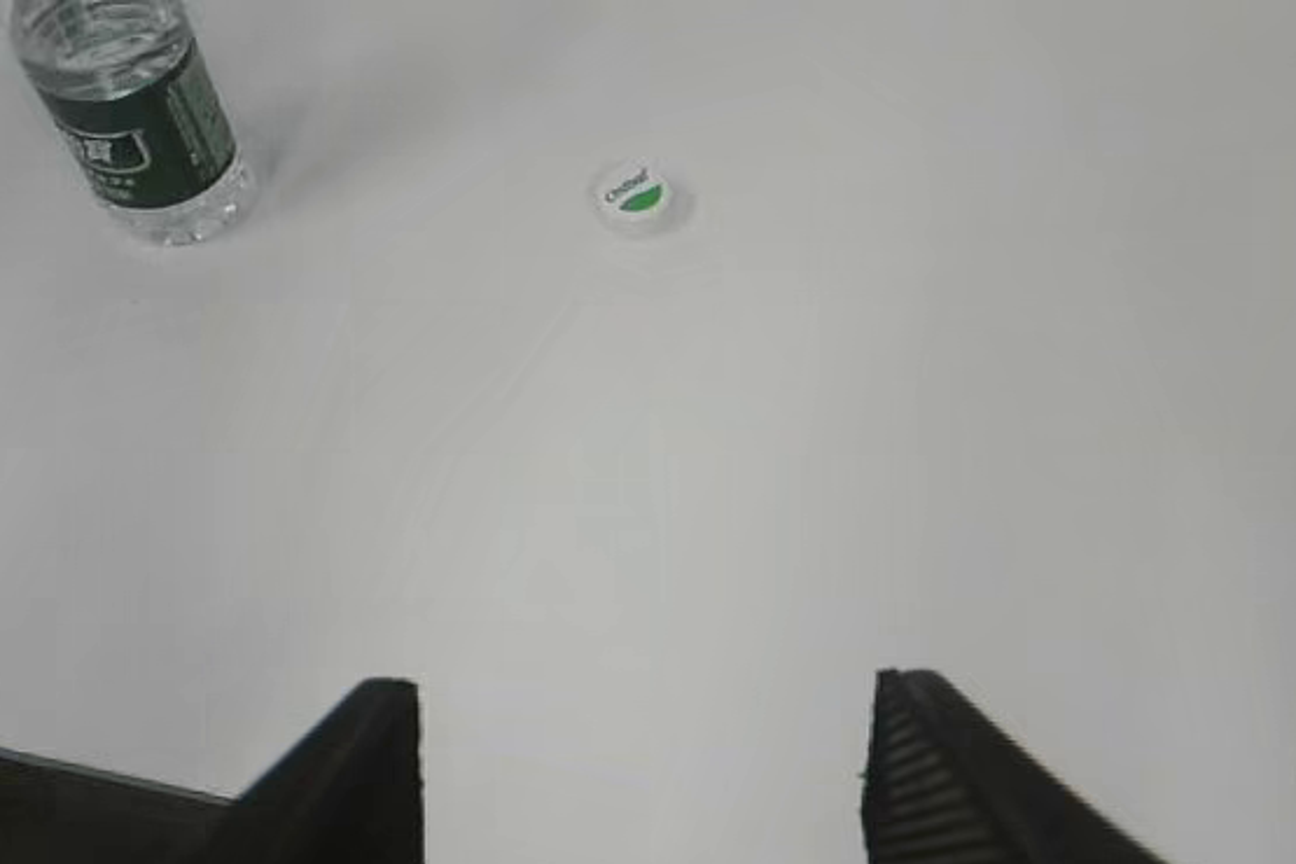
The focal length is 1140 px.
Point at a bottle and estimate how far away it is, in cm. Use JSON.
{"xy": [134, 106], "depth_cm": 40.0}
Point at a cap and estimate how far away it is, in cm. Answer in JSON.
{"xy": [638, 197], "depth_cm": 45.5}
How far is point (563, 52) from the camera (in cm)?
50.4
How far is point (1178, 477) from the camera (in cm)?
39.8
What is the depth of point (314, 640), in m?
0.373
